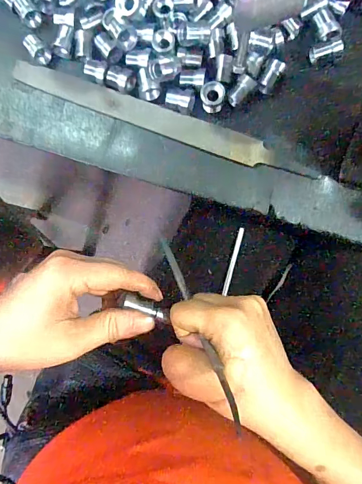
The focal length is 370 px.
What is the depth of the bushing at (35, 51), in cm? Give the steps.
Opposite edges: (27, 34), (49, 64)
True size ≈ 3.5 cm
Size in pixels = √((49 − 27)² + (64 − 34)²) = 37 px
Depth = focal length × true size / size in pixels = 370 × 3.5 / 37 = 35.0 cm
